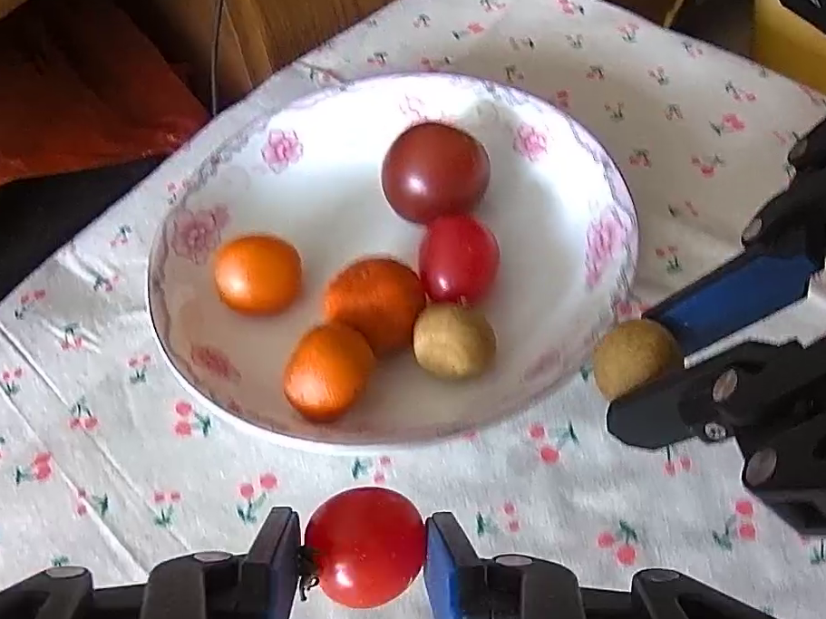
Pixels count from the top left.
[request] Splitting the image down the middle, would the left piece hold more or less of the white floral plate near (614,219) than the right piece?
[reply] less
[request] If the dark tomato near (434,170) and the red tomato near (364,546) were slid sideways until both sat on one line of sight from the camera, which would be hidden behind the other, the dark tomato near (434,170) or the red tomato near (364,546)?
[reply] the dark tomato
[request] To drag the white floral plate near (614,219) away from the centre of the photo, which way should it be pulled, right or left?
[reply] right
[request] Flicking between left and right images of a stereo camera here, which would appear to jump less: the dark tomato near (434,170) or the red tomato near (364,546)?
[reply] the dark tomato
